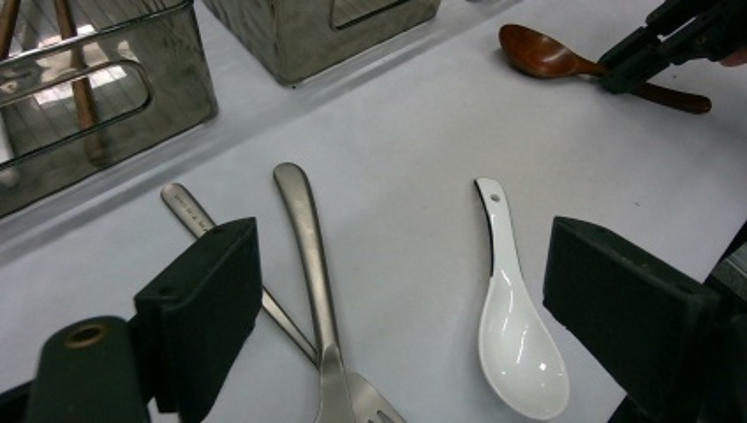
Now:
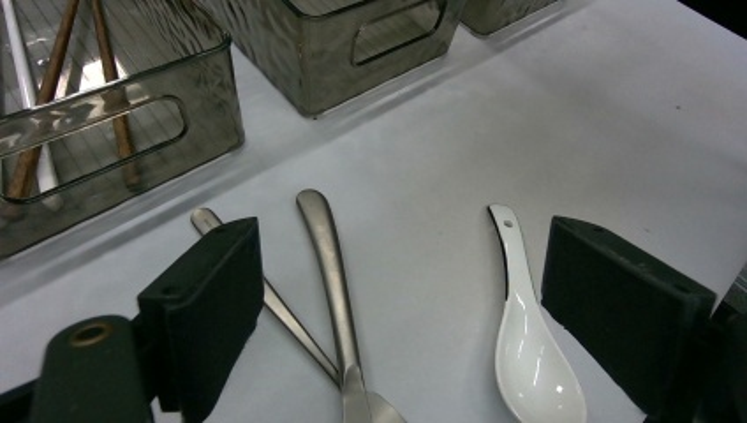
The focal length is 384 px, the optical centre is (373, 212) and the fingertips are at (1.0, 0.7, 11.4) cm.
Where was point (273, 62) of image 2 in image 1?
[247, 25]
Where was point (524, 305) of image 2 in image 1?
[509, 282]
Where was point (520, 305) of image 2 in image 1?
[506, 282]
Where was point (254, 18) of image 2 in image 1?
out of view
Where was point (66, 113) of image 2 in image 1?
[16, 75]
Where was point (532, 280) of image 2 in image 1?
[518, 257]
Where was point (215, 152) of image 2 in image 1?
[187, 124]
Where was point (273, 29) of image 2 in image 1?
out of view
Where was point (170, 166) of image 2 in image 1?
[137, 139]
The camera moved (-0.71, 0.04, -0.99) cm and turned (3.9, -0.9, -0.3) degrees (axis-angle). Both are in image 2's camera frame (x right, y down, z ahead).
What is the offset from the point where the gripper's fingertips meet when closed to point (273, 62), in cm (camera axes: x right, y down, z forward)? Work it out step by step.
In image 1: (247, 25)
Lens distortion: small
Without the rotation = (247, 25) rotated by (-3.9, 0.9, 0.3) degrees = (258, 57)
Disparity in x = 258 - 273 = -15 px
Pixels from centre = 258 - 373 = -115 px
Depth = (focal length · move right - pixels from centre · move ahead) / disparity = (384 · (-0.71) - (-115) · (-0.99)) / (-15) = (-272.64 - 113.85) / (-15) = -386.49 / (-15) = 25.8 cm
Right of the camera = (x - centre x) · depth / focal length = (273 - 373) · 25.8 / 384 = -6.7 cm
Down from the camera = (y - centre y) · depth / focal length = (62 - 212) · 25.8 / 384 = -10.1 cm
From the fingertips = (right, down, depth) - fingertips = (-6.7, -10.1, 25.8) - (1.0, 0.7, 11.4) = (-7.7, -10.8, 14.4) cm
Between the fingers? no
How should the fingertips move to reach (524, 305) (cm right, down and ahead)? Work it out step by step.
In image 1: (509, 282)
Lens distortion: small
Without the rotation = (509, 282) rotated by (-3.9, 0.9, 0.3) degrees = (517, 311)
Disparity in x = 517 - 524 = -7 px, too small to triangulate
Depth ≈ 20.9 cm
Right of the camera = (x - centre x) · depth / focal length = (524 - 373) · 20.9 / 384 = 8.2 cm
Down from the camera = (y - centre y) · depth / focal length = (305 - 212) · 20.9 / 384 = 5.1 cm
From the fingertips = (right, down, depth) - fingertips = (8.2, 5.1, 20.9) - (1.0, 0.7, 11.4) = (7.2, 4.4, 9.5) cm
Between the fingers? no
